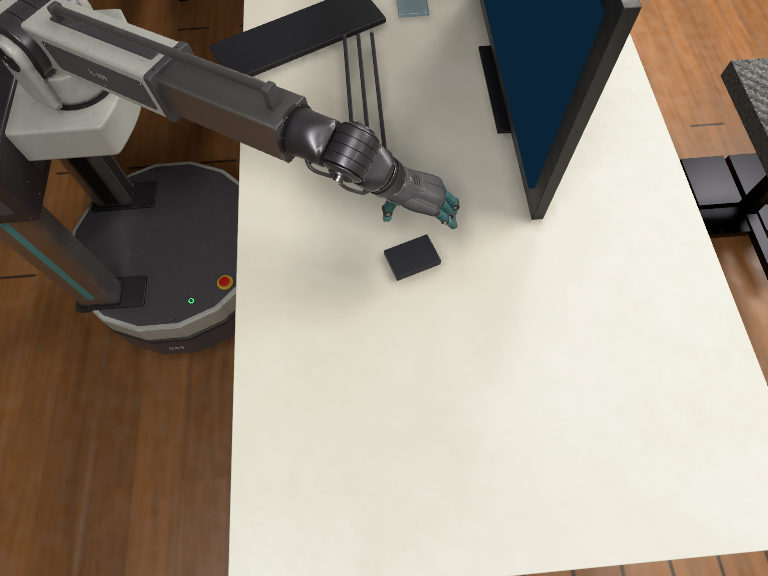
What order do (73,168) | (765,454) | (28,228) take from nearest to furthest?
(765,454)
(28,228)
(73,168)

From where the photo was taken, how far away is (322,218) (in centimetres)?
120.9

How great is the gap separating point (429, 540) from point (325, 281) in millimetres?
522

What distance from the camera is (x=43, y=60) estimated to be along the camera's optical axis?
1.02 metres

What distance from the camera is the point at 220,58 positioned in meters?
1.39

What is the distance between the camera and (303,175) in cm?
125.8

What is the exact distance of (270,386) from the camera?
1.05 m

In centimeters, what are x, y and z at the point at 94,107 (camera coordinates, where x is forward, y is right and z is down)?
(113.8, -59.1, -36.8)

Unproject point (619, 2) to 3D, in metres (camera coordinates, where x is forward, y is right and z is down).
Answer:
(0.741, 0.313, -0.380)

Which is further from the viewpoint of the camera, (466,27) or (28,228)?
(466,27)

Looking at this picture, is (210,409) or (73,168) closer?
(73,168)

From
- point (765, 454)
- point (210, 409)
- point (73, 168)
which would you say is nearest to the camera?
point (765, 454)

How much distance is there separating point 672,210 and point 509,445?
2.097 feet

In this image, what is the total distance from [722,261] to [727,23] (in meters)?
1.25

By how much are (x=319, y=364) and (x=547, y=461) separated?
45.1 cm

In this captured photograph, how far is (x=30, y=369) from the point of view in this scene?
1837mm

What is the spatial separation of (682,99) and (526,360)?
5.989ft

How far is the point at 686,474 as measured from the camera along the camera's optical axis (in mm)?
978

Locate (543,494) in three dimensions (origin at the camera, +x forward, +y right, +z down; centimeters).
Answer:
(96.6, 27.6, 35.8)

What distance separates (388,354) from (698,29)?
2.36 metres

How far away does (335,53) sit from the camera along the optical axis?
141.9 cm

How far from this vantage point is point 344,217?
3.968 feet
